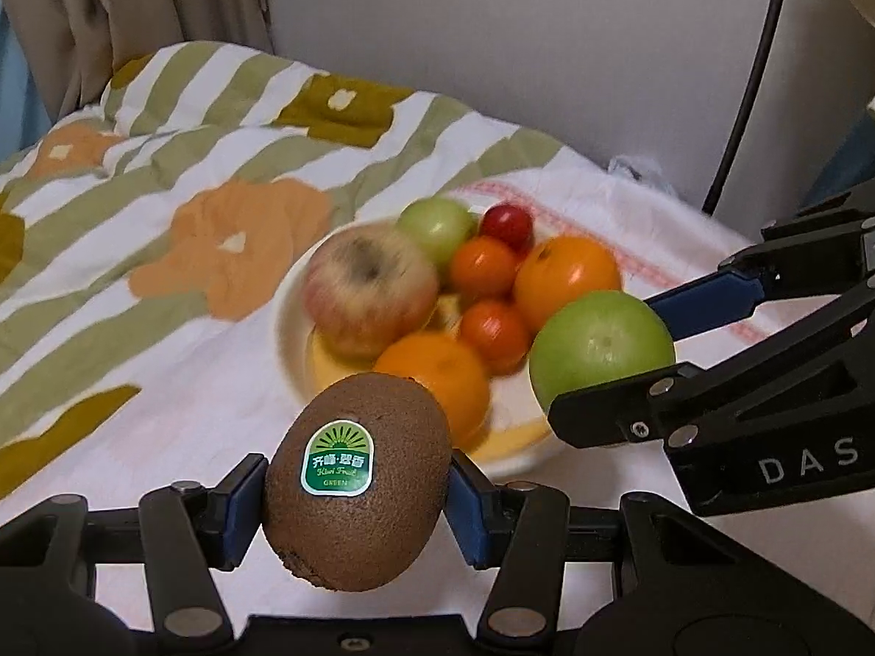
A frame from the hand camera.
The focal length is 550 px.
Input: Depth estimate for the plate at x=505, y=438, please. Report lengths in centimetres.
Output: 27.2cm.
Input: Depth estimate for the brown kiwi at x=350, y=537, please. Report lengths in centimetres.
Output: 12.6cm.
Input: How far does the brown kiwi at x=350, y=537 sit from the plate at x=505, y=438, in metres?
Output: 0.165m.
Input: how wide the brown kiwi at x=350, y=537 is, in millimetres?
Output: 46mm.
